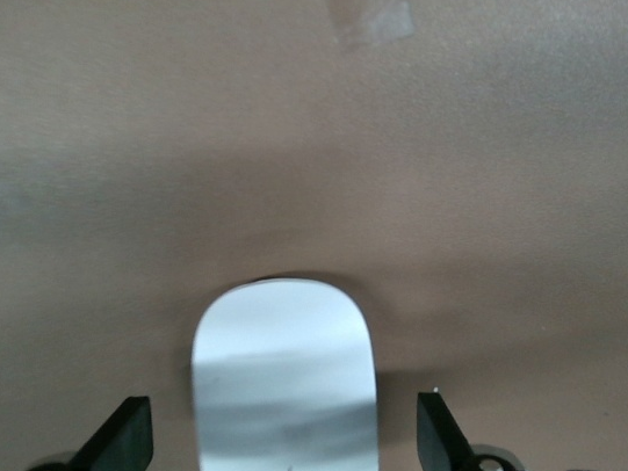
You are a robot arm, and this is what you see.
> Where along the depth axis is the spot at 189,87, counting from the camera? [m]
0.135
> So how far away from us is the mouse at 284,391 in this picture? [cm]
15.0
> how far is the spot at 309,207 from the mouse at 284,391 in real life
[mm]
62
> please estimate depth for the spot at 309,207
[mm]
145
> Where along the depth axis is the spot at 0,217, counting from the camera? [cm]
14.3
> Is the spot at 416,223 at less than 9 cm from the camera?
No.
